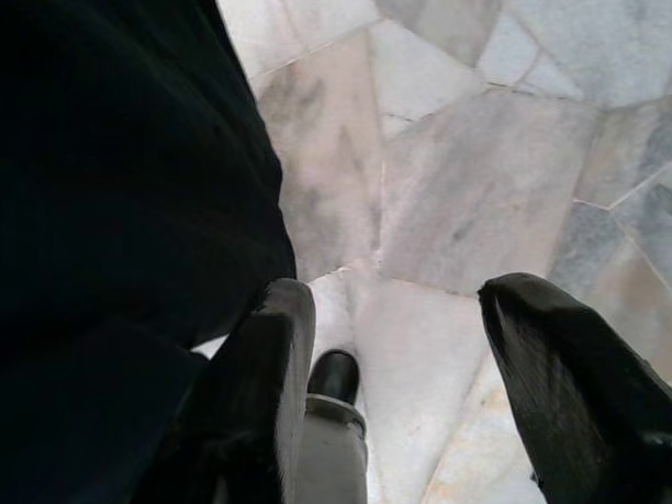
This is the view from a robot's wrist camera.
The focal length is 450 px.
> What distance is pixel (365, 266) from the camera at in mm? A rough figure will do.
Approx. 648 mm.
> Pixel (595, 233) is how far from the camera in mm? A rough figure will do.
Approx. 646 mm.
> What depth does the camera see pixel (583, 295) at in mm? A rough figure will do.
Approx. 640 mm.
